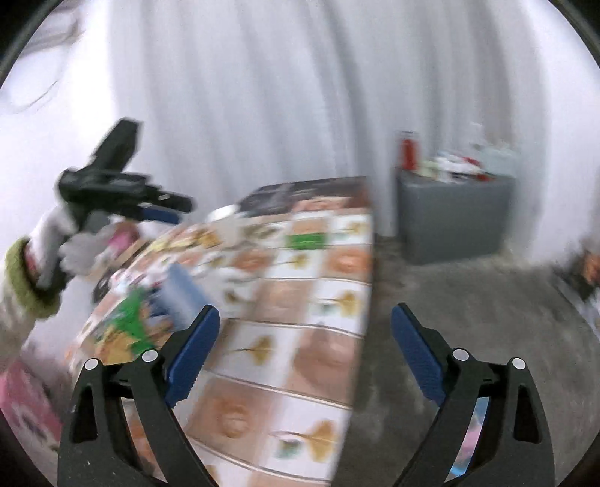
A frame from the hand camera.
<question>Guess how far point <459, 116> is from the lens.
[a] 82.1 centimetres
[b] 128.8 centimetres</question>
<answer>a</answer>
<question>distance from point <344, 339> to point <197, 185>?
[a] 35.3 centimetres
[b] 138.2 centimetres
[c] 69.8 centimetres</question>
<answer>b</answer>
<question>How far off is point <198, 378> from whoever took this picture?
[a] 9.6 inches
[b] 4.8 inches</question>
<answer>a</answer>
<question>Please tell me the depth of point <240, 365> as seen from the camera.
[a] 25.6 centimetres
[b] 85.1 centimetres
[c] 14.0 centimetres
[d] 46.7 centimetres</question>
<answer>a</answer>
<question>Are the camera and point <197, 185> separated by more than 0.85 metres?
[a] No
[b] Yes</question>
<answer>b</answer>
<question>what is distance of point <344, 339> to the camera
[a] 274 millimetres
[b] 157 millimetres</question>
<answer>a</answer>
